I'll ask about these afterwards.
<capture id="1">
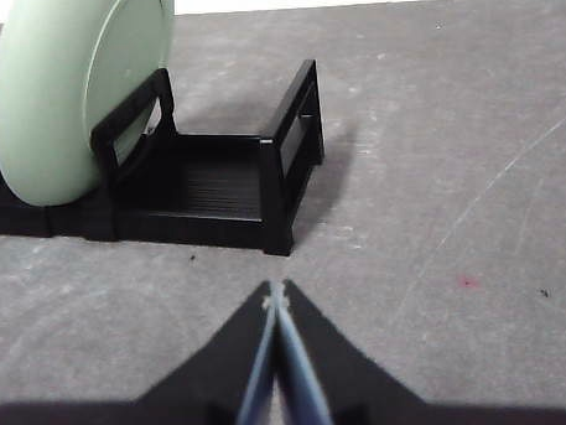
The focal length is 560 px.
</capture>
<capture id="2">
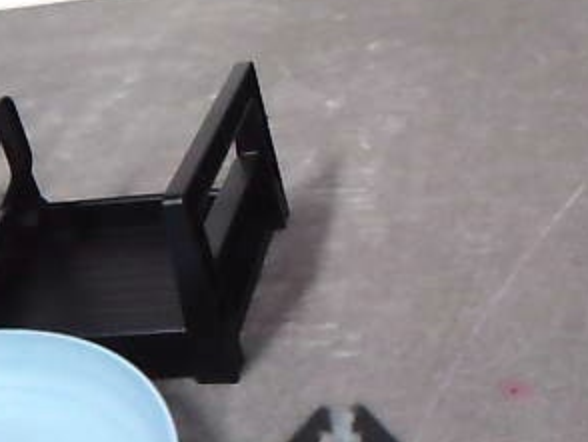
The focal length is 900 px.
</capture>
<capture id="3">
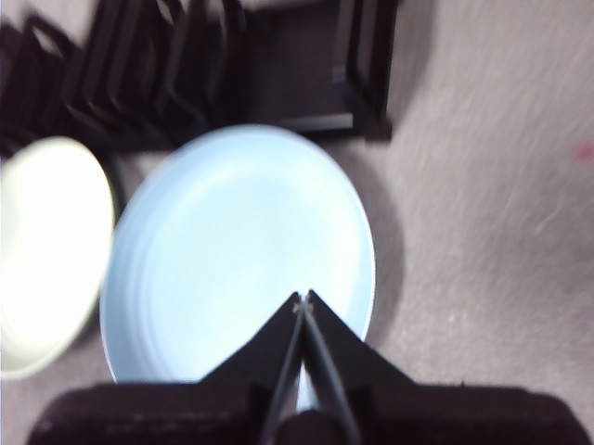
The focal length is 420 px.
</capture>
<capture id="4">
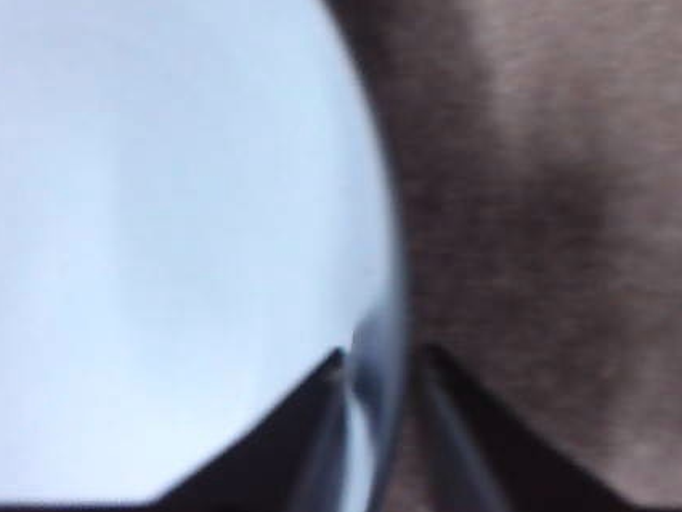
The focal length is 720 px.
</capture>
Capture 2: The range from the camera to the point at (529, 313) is 33.3 centimetres.
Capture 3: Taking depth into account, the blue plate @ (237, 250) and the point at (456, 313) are 15.0 centimetres apart.
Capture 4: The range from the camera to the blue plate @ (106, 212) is 16.7 centimetres.
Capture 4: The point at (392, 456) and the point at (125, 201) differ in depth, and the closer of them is the point at (392, 456).
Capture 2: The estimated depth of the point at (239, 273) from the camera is 36.5 centimetres.
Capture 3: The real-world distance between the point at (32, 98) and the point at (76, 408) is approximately 40.1 centimetres.
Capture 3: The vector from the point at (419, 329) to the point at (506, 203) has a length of 8.2 centimetres.
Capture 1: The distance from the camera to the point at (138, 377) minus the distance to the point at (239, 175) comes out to -13.2 centimetres.
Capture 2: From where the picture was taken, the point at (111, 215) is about 43.2 centimetres away.
